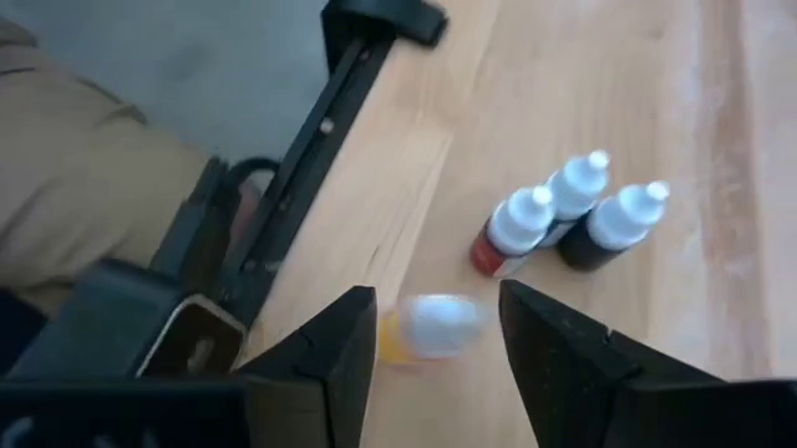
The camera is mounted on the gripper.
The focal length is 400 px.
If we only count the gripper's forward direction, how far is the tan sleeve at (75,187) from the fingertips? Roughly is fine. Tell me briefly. That'd be 0.26m.
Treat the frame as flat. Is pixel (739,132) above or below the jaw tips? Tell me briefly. Pixel (739,132) appears above the jaw tips in the frame.
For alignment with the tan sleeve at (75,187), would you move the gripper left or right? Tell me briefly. Pretty sure it's left.
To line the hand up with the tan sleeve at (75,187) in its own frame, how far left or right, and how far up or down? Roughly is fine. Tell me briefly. The gripper should go 0.31m to the left and 0.04m down.
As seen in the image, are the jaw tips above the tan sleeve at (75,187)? No.
